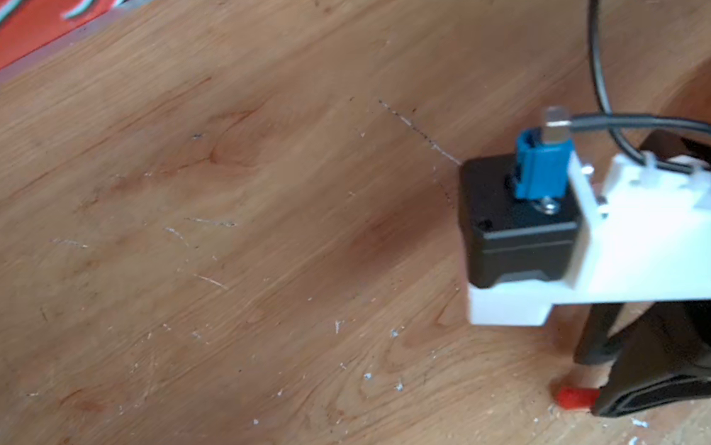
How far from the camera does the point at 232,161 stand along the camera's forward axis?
324 millimetres

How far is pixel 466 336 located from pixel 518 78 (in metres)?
0.179

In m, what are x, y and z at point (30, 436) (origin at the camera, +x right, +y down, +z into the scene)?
(-0.173, 0.107, 0.251)

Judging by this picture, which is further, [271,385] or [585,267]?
[271,385]

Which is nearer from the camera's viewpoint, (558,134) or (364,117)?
(558,134)

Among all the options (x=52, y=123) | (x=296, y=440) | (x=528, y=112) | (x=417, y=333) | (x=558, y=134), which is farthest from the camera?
(x=52, y=123)

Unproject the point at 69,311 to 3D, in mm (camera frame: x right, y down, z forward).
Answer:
(-167, 50, 283)

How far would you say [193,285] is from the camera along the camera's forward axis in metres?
0.285

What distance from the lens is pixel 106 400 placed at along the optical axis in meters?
0.256

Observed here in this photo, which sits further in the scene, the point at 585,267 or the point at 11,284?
the point at 11,284

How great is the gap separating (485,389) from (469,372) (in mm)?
12

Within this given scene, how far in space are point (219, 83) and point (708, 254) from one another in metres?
0.314

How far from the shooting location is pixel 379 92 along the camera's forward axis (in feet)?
1.122

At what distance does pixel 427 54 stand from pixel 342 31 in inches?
2.63

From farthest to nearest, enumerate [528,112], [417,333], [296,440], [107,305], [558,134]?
1. [528,112]
2. [107,305]
3. [417,333]
4. [296,440]
5. [558,134]

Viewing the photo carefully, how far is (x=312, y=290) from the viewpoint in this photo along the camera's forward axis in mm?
277

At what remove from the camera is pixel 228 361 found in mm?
261

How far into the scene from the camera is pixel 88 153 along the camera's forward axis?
33.7cm

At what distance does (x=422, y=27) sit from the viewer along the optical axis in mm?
367

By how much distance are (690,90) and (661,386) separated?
23.1 cm

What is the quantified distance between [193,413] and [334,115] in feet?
0.649

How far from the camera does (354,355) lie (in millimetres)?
257

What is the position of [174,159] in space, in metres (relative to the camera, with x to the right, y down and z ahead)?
(-0.120, -0.037, 0.329)
